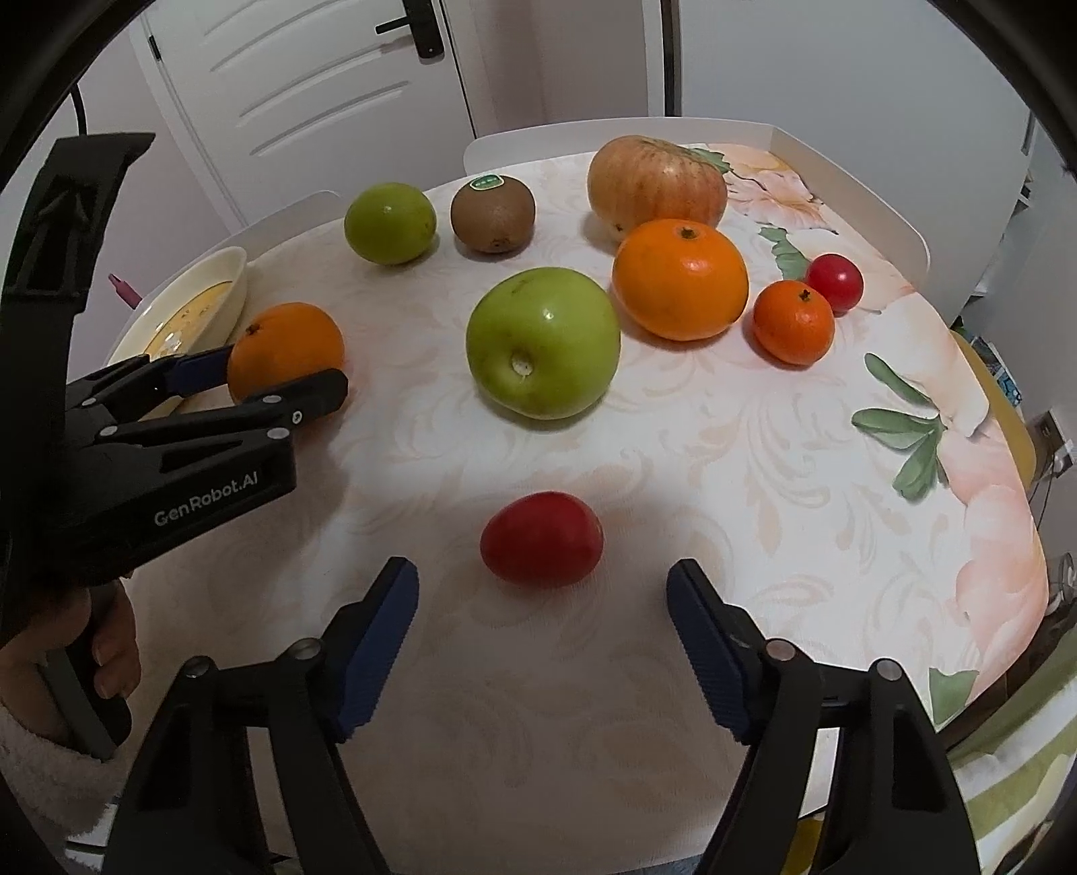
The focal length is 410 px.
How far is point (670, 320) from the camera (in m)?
0.144
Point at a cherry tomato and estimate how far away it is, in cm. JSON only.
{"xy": [835, 283], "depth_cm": 14.7}
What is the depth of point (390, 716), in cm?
10.9
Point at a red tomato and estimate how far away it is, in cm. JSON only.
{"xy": [543, 538], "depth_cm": 10.7}
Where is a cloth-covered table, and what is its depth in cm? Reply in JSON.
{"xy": [740, 471], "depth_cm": 13.3}
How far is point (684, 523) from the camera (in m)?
0.127
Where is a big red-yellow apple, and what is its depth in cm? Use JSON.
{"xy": [656, 179], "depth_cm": 14.5}
